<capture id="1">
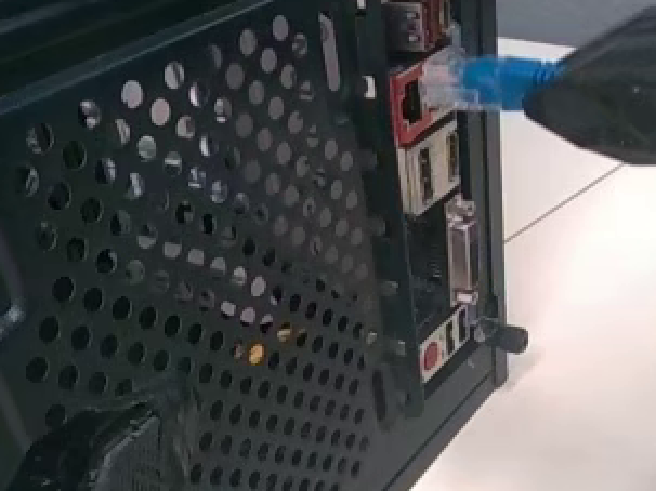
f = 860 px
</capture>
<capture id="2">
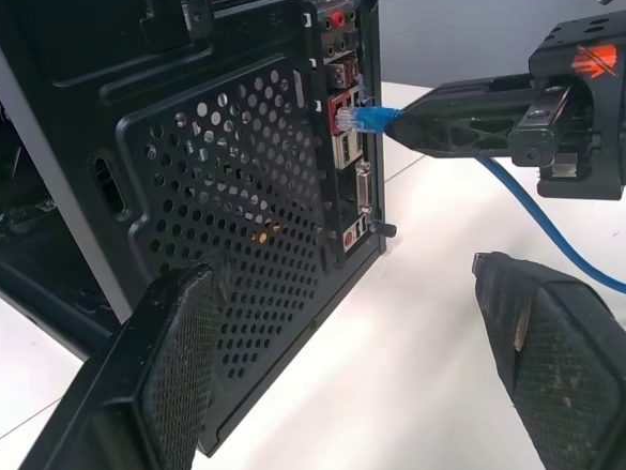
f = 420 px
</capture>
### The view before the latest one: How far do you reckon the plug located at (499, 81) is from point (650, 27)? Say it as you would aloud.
Four centimetres.

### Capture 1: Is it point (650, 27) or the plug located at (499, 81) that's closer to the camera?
Point (650, 27).

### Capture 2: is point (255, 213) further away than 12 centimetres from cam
Yes.

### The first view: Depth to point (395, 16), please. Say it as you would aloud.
Twenty-three centimetres.

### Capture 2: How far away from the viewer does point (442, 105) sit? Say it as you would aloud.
Eighteen centimetres.

